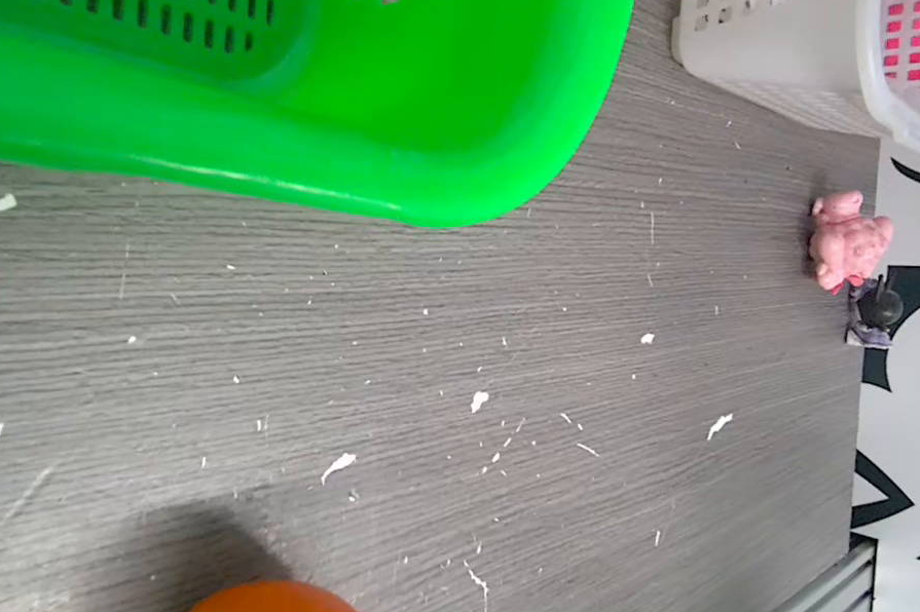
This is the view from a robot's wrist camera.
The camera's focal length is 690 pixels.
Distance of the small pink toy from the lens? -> 494 millimetres, roughly.
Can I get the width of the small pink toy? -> Around 58 millimetres, I'd say.
